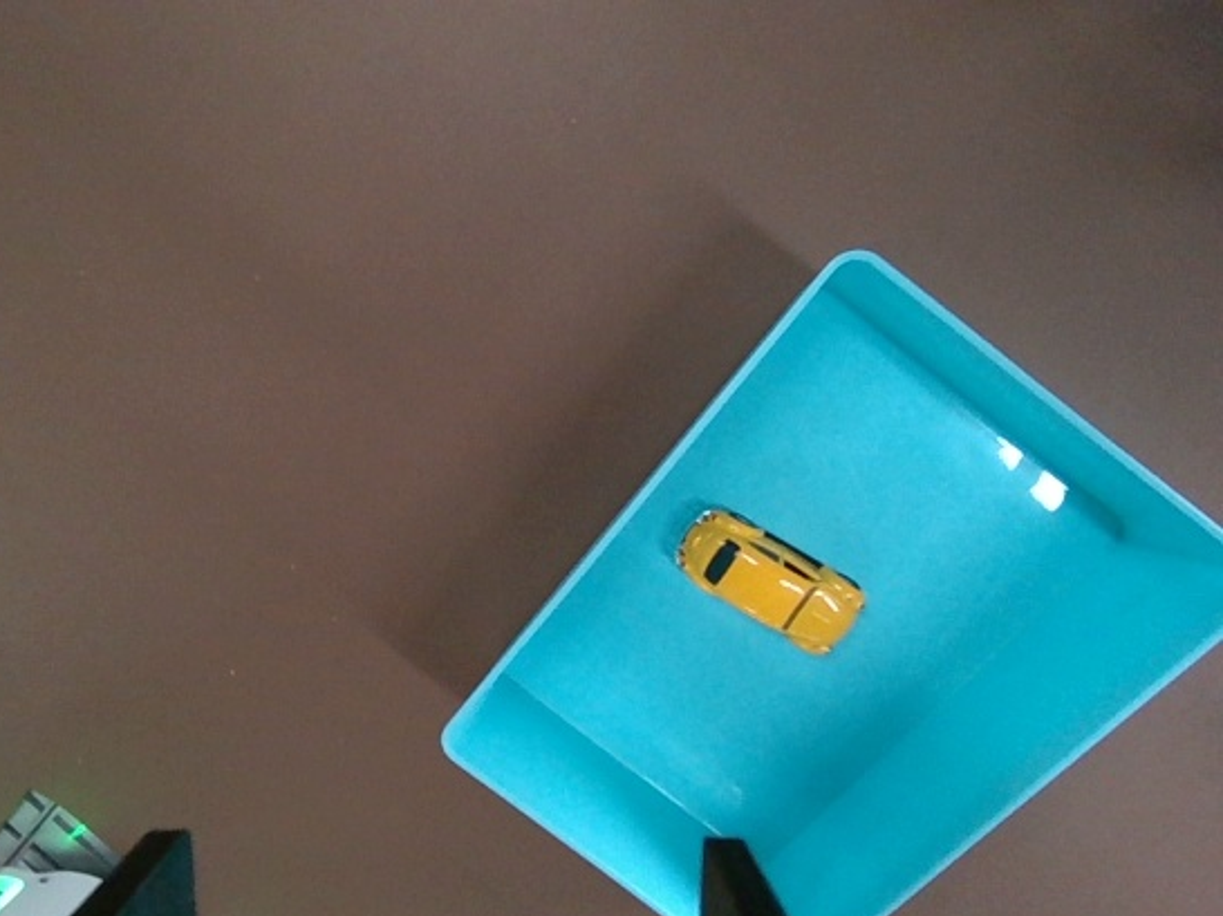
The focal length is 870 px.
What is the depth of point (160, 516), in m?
0.574
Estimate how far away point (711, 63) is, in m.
0.442
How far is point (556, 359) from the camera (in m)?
0.498
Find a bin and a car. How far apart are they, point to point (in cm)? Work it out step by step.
Bin: pixel (619, 832), depth ≈ 49.5 cm
Car: pixel (769, 578), depth ≈ 47.3 cm
Difference in the image plane ≈ 16.6 cm
Depth difference = 49.5 - 47.3 = 2.2 cm
Straight-line distance = √(difference in the image plane² + depth difference²) = √(16.6² + 2.2²) = 16.7 cm
